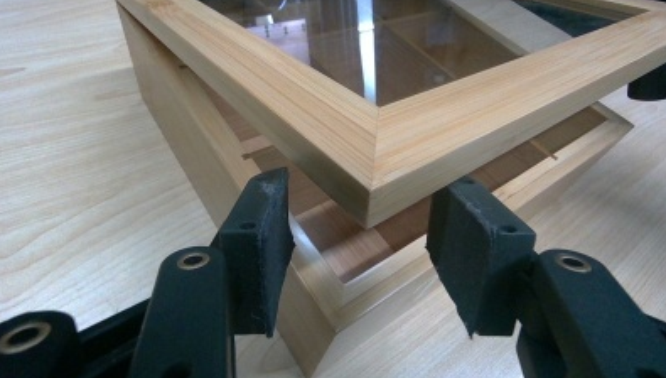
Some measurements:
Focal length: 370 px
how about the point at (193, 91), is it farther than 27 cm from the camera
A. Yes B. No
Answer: B
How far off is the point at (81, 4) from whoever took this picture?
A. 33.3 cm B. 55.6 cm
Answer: A
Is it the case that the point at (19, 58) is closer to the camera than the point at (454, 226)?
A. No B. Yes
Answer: A
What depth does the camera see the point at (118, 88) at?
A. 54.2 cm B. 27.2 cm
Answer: B
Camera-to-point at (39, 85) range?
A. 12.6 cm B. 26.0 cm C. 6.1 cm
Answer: B
